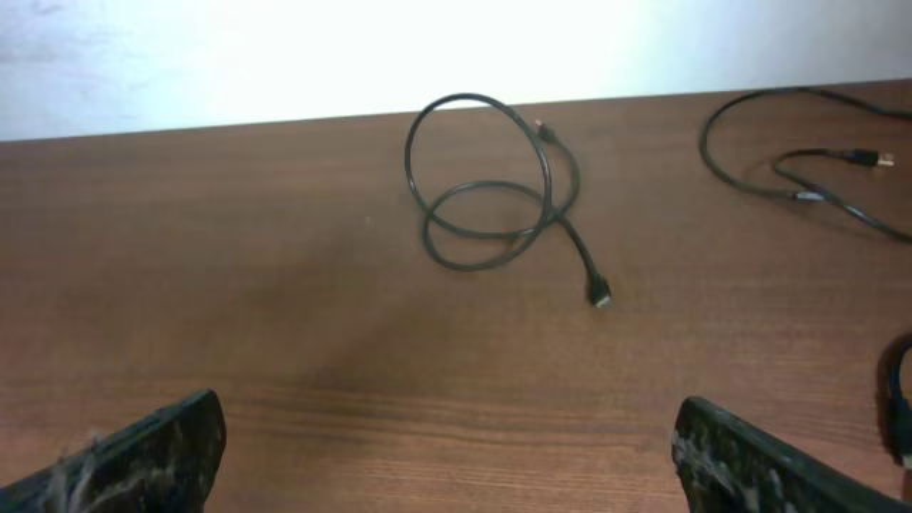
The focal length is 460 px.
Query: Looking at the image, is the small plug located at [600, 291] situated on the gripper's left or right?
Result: I'm going with right.
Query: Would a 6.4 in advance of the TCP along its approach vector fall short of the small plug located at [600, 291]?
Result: Yes.
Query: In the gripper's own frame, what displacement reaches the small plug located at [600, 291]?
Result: It's 4.8 in right, 4.6 in down and 10.5 in forward.
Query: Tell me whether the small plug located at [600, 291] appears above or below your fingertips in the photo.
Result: The small plug located at [600, 291] appears above the fingertips in the photo.
